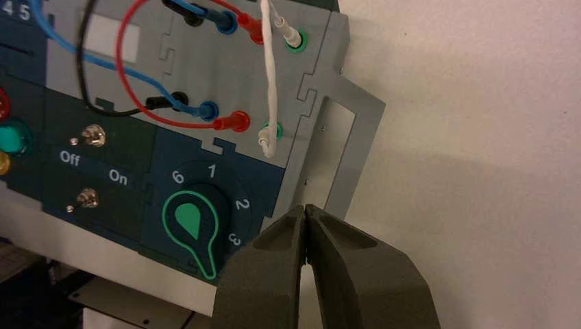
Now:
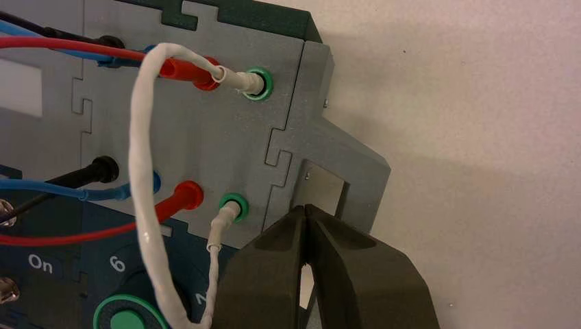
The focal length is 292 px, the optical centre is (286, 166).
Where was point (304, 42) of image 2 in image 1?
[331, 12]
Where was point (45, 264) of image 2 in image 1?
[122, 178]
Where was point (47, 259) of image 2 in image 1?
[124, 173]
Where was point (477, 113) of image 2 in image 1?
[460, 84]
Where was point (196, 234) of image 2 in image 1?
[241, 153]
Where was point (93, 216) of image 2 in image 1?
[164, 139]
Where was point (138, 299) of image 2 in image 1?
[198, 194]
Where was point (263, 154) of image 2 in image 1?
[296, 92]
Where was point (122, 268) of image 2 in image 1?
[181, 180]
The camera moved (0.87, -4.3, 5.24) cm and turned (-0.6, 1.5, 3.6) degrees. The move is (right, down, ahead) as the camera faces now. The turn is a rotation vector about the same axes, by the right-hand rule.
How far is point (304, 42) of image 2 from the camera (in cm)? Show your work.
Same point in image 1: (331, 12)
Lens distortion: small
Corrected for the turn = (331, 12) rotated by (0.6, -1.5, -3.6) degrees = (314, 6)
Parallax in y = 6 - 42 = -36 px
Pixels from centre = 6 - 166 = -160 px
Depth = (focal length * move down - pixels from centre * move ahead) / parallax = (292 * (-4.3) - (-160) * 5.24) / (-36) = (-1255.6 - (-838.4)) / (-36) = -417.2 / (-36) = 11.6 cm
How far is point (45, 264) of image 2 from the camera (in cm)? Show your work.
Same point in image 1: (122, 178)
Lens distortion: small
Corrected for the turn = (122, 178) rotated by (0.6, -1.5, -3.6) degrees = (113, 186)
Parallax in y = 186 - 264 = -78 px
Pixels from centre = 186 - 166 = 20 px
Depth = (focal length * move down - pixels from centre * move ahead) / parallax = (292 * (-4.3) - 20 * 5.24) / (-78) = (-1255.6 - 104.8) / (-78) = -1360.4 / (-78) = 17.4 cm
